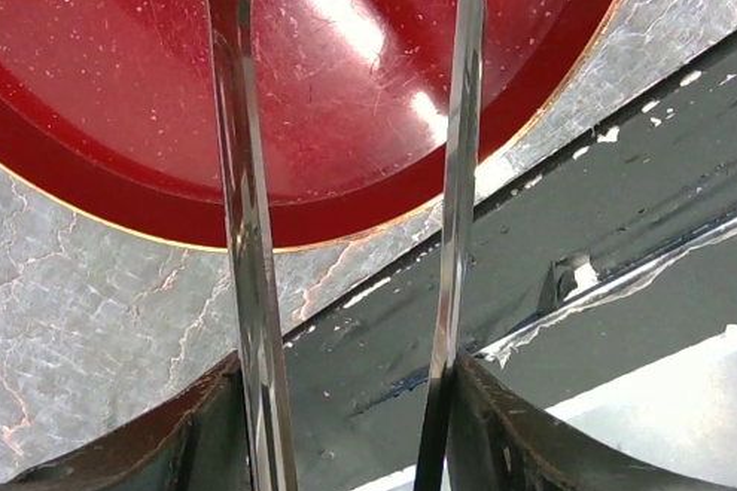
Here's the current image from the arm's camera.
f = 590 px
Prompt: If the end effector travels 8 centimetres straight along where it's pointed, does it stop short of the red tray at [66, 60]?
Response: Yes

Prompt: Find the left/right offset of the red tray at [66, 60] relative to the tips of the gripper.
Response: Left: 11.8 centimetres

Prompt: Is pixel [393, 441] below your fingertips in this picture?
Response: Yes

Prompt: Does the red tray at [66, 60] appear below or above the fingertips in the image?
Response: Above

